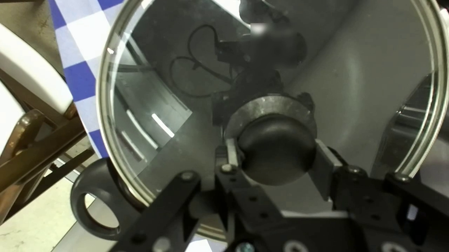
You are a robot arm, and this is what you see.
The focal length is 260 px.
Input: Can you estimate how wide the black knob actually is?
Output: 4.3 centimetres wide.
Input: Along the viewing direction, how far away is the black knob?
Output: That's 15.0 centimetres.
